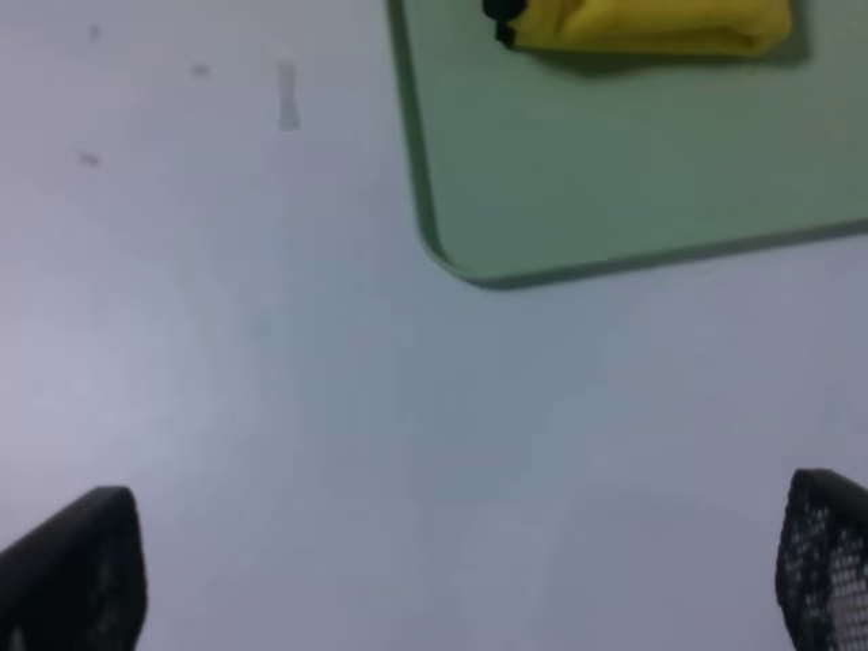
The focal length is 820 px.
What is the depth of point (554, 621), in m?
0.37
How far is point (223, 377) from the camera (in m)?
0.41
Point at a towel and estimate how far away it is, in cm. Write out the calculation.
Position in the image: (737, 27)
Endpoints: (498, 28), (791, 28)
Span in the image = 791 - 498 = 293 px
True span ~ 14.1 cm
Depth = focal length * true span / span in the image = 820 * 14.1 / 293 = 39.5 cm
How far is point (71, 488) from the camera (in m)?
0.40
